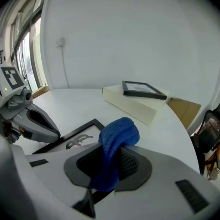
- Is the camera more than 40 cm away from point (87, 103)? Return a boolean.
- False
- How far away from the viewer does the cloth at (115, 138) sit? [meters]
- 0.090 m
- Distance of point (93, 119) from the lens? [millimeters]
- 180 mm
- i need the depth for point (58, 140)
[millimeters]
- 123 mm
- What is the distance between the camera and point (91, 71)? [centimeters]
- 49.0 cm
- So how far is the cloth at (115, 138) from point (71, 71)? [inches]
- 27.0 in
